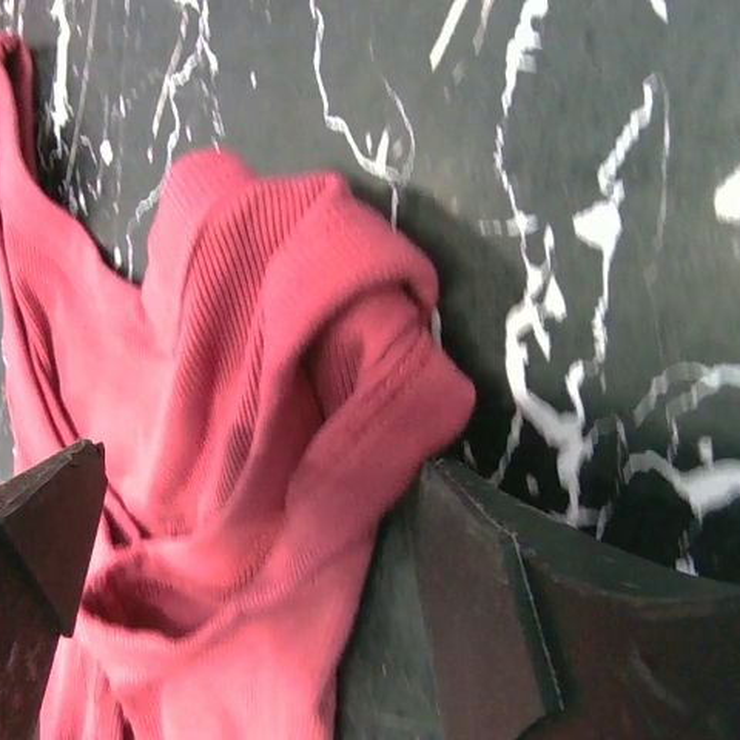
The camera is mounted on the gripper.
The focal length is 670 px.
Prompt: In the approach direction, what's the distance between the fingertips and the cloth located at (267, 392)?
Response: 7 mm

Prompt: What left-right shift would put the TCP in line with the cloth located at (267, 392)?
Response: 4 mm right

